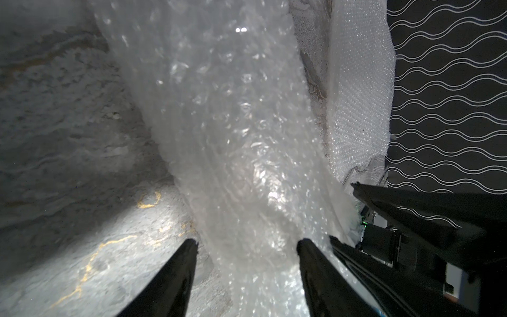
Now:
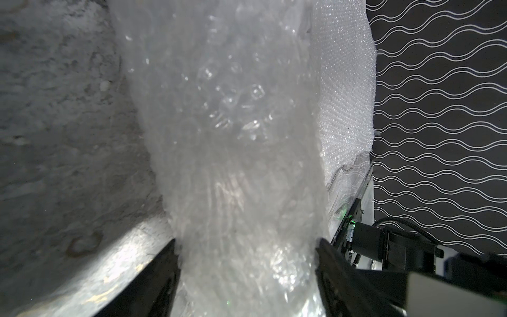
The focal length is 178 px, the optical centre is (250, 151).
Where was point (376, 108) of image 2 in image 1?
[393, 113]
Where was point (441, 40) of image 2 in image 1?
[464, 46]
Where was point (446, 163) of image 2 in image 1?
[467, 172]
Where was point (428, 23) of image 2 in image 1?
[451, 29]
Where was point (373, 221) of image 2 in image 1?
[386, 224]
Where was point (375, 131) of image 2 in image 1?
[392, 135]
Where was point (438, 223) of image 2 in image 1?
hidden
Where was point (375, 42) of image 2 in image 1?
[395, 47]
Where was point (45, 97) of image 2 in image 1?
[133, 89]
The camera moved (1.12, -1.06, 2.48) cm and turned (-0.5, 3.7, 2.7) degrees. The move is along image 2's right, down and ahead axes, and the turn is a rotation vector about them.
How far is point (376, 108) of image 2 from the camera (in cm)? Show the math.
In image 1: (393, 113)
Lens distortion: small
With the camera's turn undone = (393, 113) rotated by (0.5, -3.7, -2.7) degrees = (373, 107)
Parallax in x = 373 - 376 = -3 px, too small to triangulate
Depth by eye ≈ 56.3 cm
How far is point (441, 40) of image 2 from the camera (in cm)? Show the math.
In image 1: (464, 46)
Lens distortion: small, but non-square pixels can throw off triangulation
Depth by eye ≈ 43.6 cm
